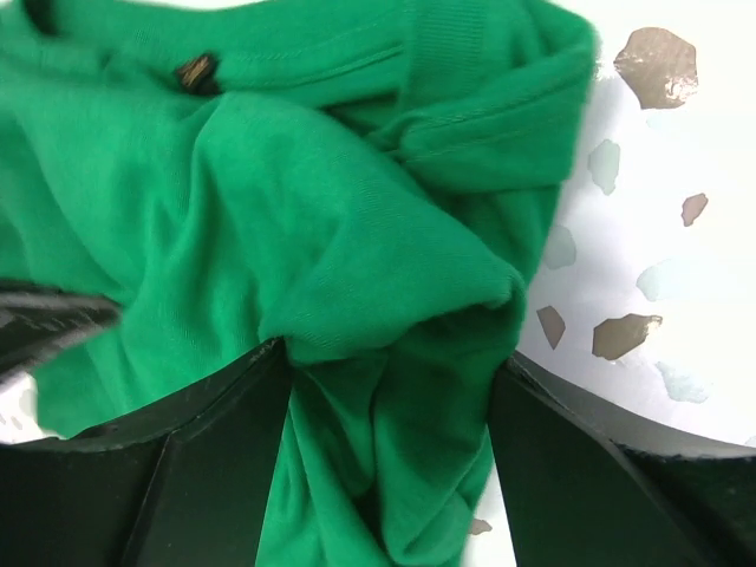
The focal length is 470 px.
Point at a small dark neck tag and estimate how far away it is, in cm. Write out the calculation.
Position in the image: (195, 76)
Edge pixels: (196, 58), (199, 93)
Size in the image = sqrt((199 - 196)^2 + (93 - 58)^2) = 35 px
True size ≈ 1.1 cm
Distance from the camera = focal length * true size / size in the image = 470 * 1.1 / 35 = 14.8 cm
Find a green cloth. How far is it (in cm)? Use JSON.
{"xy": [242, 219], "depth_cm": 13.6}
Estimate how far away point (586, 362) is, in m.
0.141
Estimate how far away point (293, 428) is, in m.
0.148
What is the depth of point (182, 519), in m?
0.073
